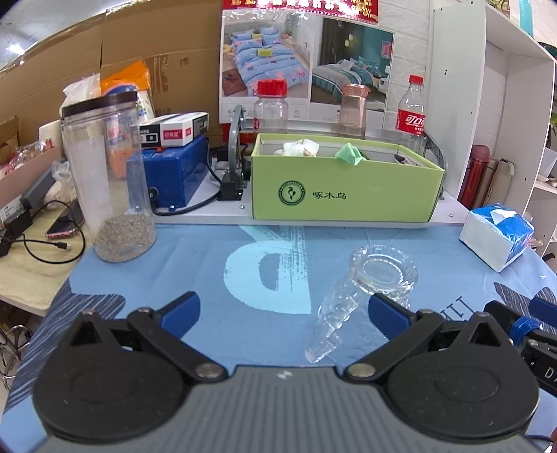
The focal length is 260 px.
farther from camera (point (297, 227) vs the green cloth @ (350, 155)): Point (297, 227).
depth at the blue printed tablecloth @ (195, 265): 28.7 centimeters.
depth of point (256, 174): 31.5 centimeters.
